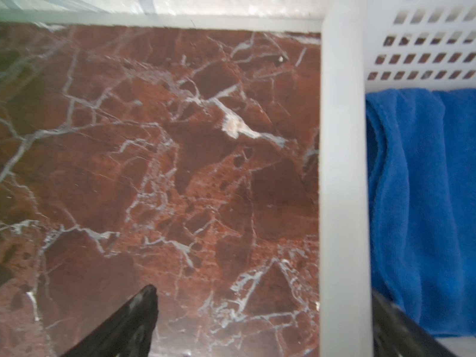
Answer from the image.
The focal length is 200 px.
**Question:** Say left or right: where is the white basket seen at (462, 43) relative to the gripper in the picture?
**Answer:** Right

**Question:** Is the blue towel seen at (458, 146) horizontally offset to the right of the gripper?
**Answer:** Yep

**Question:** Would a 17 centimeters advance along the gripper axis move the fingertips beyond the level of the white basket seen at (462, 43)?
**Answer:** Yep

